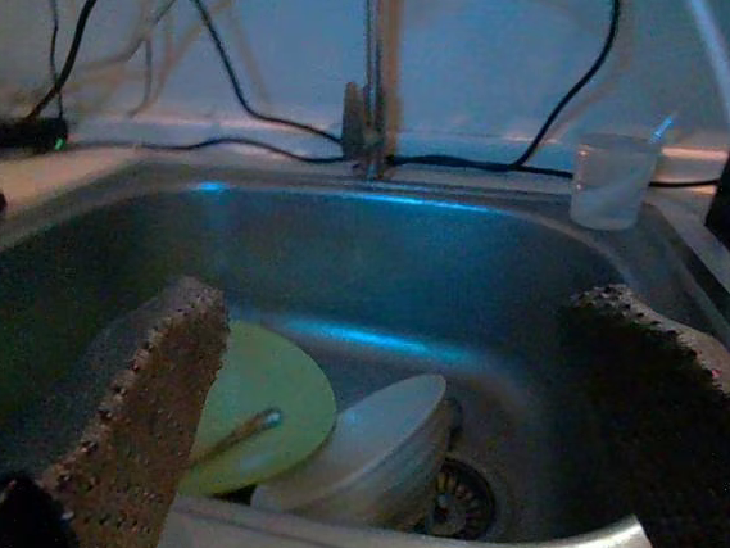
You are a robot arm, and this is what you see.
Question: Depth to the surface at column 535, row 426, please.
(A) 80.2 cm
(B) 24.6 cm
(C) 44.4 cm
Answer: C

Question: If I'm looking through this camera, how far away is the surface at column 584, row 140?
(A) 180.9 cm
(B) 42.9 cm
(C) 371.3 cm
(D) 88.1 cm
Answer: B

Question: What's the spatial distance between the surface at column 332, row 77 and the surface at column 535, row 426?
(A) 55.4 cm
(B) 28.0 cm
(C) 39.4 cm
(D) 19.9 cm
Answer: C

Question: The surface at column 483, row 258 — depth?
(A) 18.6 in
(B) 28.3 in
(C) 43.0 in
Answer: A

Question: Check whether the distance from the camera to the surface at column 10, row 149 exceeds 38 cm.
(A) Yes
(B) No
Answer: A

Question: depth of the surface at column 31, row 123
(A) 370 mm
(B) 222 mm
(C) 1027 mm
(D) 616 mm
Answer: D

